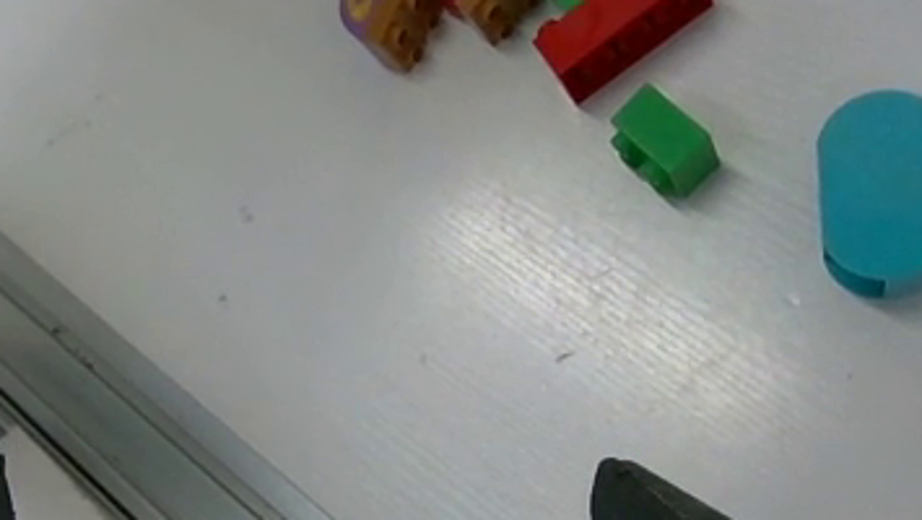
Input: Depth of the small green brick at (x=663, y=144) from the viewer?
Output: Estimated at 0.359 m.
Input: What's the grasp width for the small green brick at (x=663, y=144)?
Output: Close to 0.027 m.
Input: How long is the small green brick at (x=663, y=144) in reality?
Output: About 0.040 m.
